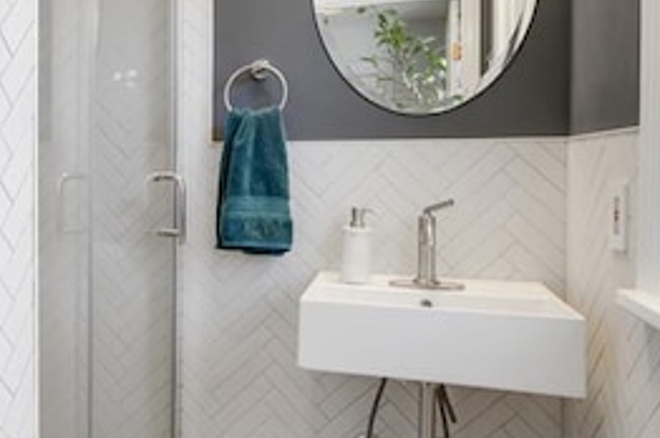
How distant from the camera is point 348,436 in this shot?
1.99 m

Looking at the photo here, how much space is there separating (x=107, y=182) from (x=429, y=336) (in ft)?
2.72

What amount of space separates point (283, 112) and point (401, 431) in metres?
0.93

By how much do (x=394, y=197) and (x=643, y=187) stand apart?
0.73 metres

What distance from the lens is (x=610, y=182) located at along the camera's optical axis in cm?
151

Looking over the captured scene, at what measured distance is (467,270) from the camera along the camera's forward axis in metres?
1.96

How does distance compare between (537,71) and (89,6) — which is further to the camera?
(537,71)

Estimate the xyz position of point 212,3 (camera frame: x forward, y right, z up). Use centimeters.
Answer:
(192, -35, 64)

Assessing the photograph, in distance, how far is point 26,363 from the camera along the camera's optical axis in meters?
1.08

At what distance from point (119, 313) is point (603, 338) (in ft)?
3.61

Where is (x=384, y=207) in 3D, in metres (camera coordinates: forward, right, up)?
(1.94, 0.12, 0.04)

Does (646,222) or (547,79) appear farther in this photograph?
(547,79)

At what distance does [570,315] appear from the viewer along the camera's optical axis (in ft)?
5.20

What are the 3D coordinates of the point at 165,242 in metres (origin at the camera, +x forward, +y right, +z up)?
(1.92, -0.49, -0.07)

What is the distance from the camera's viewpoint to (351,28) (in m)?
1.92

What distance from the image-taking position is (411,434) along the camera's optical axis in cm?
198

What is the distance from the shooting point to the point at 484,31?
6.23 feet

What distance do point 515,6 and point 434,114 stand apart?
0.34 metres

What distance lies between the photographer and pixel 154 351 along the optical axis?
1897 millimetres

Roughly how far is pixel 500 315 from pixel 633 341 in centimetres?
24

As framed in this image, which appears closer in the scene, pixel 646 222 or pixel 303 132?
pixel 646 222
